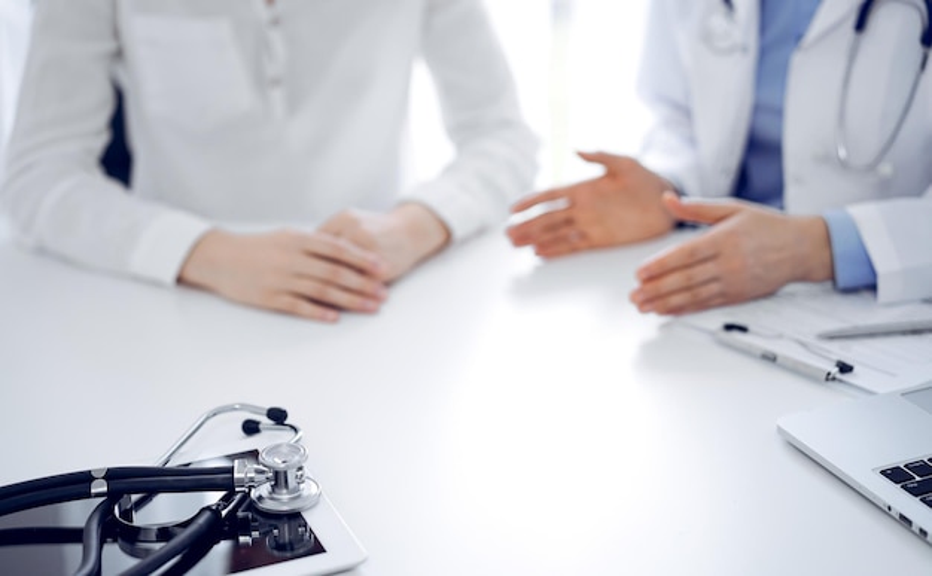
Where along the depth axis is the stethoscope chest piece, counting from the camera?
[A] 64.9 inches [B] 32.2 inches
B
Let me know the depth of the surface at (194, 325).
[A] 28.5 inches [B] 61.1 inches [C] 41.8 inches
C
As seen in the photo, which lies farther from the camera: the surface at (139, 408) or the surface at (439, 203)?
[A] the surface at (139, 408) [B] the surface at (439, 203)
B
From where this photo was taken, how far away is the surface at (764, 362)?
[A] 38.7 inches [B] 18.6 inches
A
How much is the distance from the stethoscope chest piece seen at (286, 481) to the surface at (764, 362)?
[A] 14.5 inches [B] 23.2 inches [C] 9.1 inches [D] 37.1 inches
A
